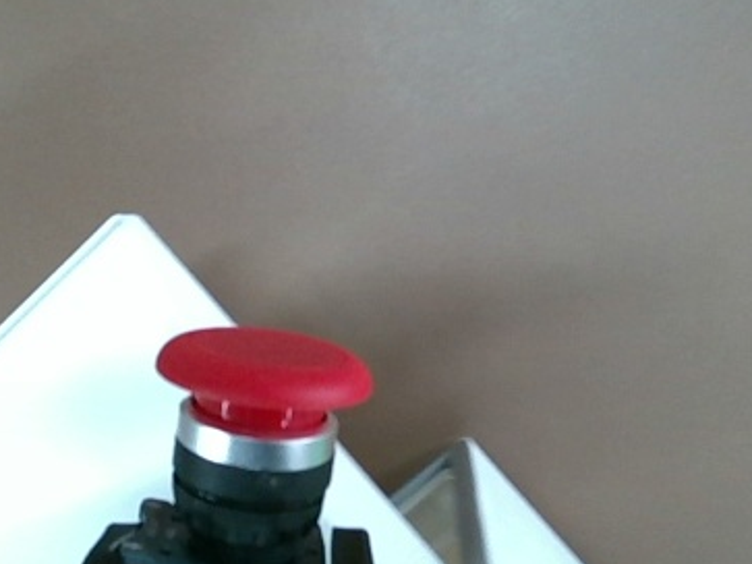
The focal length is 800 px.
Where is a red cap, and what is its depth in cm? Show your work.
Location: (257, 380)
Endpoints: (172, 382), (371, 382)
Size in pixels = 371 - 172 = 199 px
Physical size ≈ 3.8 cm
Distance from the camera = focal length · physical size / size in pixels = 800 · 3.8 / 199 = 15.3 cm
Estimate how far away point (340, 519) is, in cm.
26.8
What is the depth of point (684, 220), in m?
0.392
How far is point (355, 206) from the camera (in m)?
0.416
